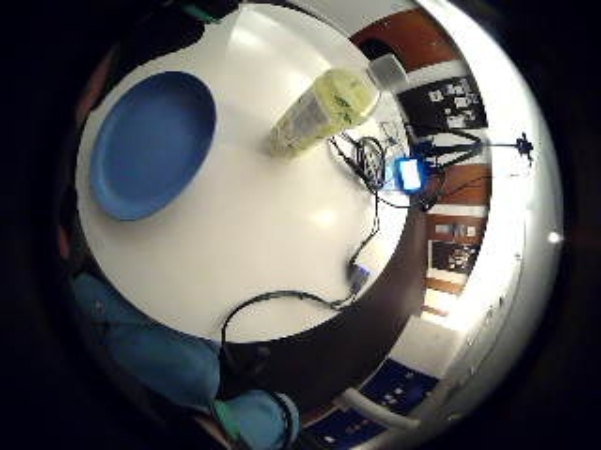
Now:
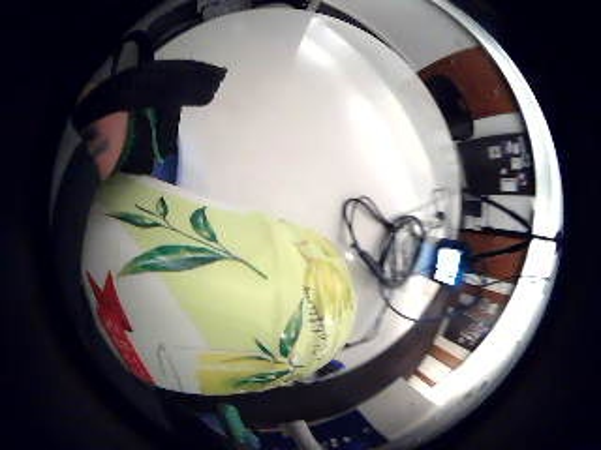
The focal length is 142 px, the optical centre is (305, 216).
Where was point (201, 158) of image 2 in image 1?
[230, 102]
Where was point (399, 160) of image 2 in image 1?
hidden
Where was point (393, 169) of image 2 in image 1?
hidden
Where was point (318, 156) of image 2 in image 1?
hidden
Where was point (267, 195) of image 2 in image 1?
hidden
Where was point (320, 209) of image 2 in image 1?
hidden
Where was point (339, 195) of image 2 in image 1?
hidden
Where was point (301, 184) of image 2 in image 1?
hidden
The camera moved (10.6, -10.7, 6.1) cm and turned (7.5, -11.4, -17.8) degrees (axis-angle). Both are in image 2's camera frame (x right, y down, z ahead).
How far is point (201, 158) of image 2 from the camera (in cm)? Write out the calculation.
In image 1: (230, 102)
Lens distortion: too large to triangulate
Estimated depth ≈ 14.6 cm
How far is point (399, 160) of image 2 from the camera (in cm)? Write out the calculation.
In image 1: hidden, so can't triangulate
Estimated depth ≈ 25.9 cm
